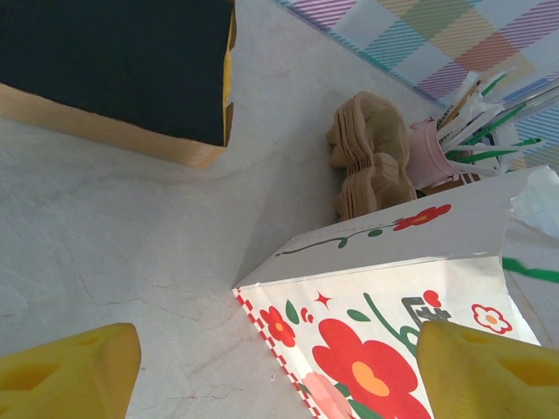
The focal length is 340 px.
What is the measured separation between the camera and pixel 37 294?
0.879 feet

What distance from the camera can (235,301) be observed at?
14.28 inches

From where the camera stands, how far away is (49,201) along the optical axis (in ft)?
0.95

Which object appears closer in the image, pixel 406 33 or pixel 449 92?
pixel 406 33

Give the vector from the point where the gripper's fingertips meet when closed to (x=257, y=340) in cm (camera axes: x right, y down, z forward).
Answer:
(-1.9, 10.3, 27.1)

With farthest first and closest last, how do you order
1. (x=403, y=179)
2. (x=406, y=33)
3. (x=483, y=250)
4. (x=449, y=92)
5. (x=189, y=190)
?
(x=449, y=92), (x=406, y=33), (x=403, y=179), (x=189, y=190), (x=483, y=250)

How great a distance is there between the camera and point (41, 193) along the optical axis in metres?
0.29

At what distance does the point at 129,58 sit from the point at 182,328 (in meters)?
0.26

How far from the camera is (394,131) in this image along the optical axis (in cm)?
49.6

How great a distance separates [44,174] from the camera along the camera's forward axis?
0.29 meters

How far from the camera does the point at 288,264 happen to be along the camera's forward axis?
0.32m

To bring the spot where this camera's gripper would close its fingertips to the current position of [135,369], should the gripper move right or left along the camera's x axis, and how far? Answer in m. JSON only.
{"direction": "left", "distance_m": 0.039}

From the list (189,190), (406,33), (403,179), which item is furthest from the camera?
(406,33)

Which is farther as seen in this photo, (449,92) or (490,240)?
(449,92)

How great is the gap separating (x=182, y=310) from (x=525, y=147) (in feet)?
1.59

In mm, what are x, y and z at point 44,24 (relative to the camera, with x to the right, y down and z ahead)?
(-198, -160, 292)

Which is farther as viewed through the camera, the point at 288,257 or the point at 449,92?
the point at 449,92

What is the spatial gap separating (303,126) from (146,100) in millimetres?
245

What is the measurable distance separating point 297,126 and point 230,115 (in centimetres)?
15.9

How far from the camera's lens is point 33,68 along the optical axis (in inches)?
10.79

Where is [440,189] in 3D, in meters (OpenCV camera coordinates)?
(0.281, -0.035, 0.577)

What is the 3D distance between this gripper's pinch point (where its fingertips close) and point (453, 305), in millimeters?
128

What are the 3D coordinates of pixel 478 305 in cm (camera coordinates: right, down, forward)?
(9.9, 4.6, 16.5)

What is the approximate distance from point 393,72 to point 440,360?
0.77 m

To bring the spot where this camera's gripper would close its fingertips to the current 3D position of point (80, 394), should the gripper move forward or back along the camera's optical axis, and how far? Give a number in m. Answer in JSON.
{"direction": "back", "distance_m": 0.025}

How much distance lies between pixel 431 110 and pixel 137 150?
662mm

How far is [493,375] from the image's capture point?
0.06m
